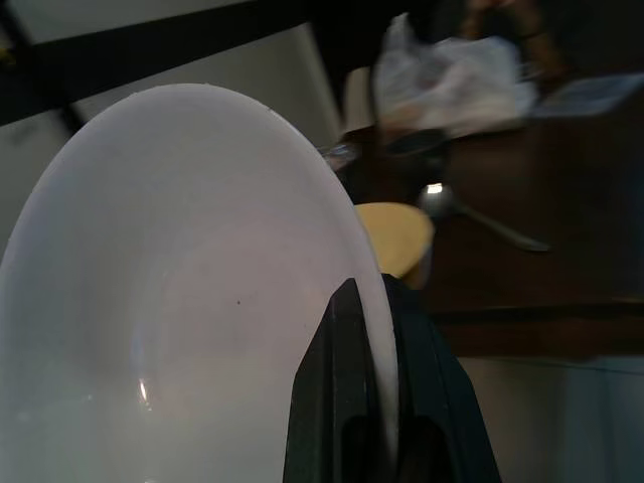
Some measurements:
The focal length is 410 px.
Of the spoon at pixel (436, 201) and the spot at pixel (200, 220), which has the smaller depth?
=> spot at pixel (200, 220)
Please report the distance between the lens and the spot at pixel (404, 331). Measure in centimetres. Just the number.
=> 7.7
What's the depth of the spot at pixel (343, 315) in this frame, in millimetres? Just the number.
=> 79
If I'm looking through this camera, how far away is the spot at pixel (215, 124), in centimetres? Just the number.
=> 10.8
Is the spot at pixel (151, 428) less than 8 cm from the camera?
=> Nope.
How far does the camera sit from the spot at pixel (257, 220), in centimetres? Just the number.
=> 12.3
